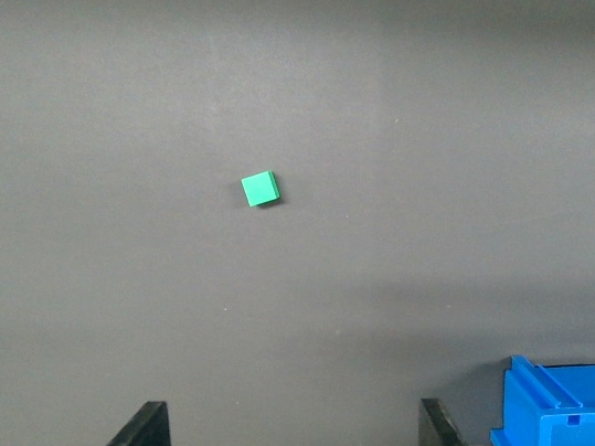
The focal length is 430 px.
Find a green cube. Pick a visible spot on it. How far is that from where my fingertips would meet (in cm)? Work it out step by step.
Where the fingertips would meet: pixel (295, 428), depth ≈ 16.4 cm
Green cube: pixel (261, 187), depth ≈ 52.7 cm
Ahead = object depth − fingertip depth = 52.7 − 16.4 = 36.3 cm
Right of the fingertips ≈ -6.5 cm
Down from the fingertips ≈ -16.0 cm
Total distance = √(ahead² + right² + down²) = √(36.3² + (-6.5)² + (-16.0)²) = 40.2 cm
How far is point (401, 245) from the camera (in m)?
0.570
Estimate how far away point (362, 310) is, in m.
0.591
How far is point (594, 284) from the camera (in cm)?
57.4
